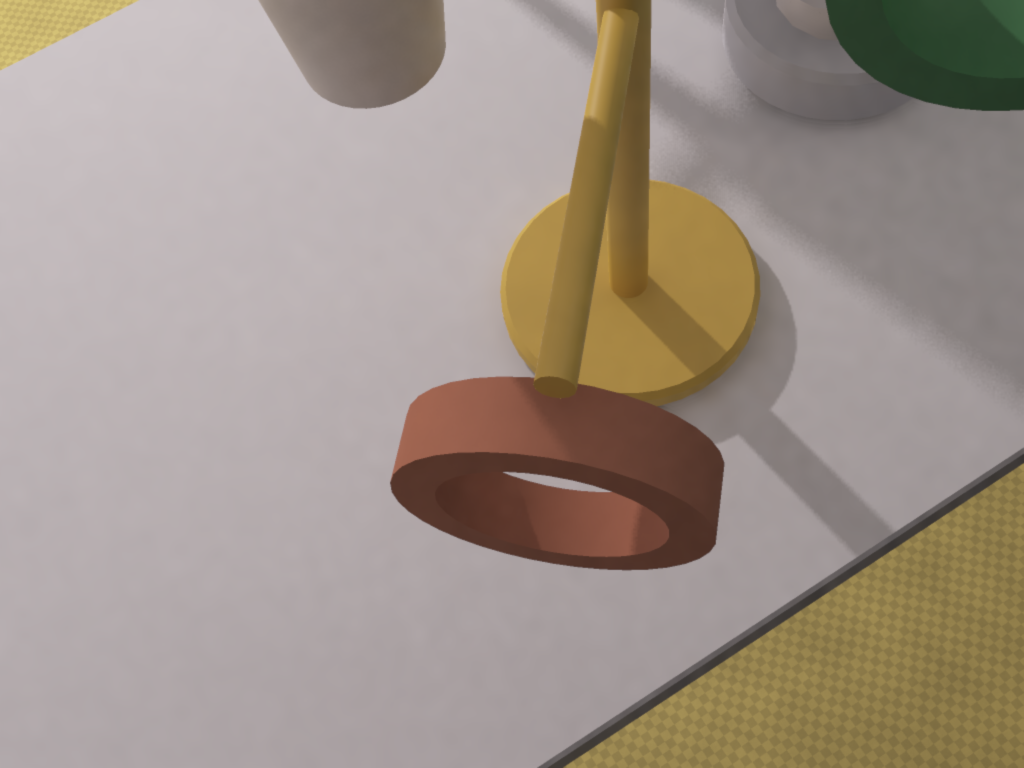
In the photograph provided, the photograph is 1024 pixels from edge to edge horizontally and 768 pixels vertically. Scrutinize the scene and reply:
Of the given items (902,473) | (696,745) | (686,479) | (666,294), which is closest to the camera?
(686,479)

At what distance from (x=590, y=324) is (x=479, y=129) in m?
0.145

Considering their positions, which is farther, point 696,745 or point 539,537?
point 696,745

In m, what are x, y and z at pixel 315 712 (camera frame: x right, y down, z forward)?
(-0.085, 0.141, 0.480)

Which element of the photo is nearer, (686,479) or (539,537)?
(686,479)

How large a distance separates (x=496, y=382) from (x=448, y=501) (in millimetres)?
66

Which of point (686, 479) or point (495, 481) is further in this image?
point (495, 481)

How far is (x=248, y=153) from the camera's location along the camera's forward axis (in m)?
0.617

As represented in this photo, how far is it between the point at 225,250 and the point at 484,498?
0.269m

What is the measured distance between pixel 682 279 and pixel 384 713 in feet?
0.798

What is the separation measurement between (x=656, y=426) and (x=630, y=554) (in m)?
0.073

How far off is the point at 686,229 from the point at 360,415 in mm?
184

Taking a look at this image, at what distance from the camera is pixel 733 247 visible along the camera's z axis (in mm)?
543

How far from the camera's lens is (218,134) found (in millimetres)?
625

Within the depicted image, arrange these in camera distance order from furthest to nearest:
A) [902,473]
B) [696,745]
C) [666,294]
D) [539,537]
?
[696,745], [666,294], [902,473], [539,537]

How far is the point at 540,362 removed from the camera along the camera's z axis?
12.03 inches

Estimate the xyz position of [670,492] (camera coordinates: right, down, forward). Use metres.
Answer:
(0.045, 0.031, 0.318)

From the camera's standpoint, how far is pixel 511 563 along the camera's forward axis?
0.499 meters

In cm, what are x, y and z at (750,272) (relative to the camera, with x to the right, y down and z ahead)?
(11.5, -5.4, 53.6)

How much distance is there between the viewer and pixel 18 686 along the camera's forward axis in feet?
1.635

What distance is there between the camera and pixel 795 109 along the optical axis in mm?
582

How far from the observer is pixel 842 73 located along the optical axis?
0.555 metres

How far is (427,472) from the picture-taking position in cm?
34.0
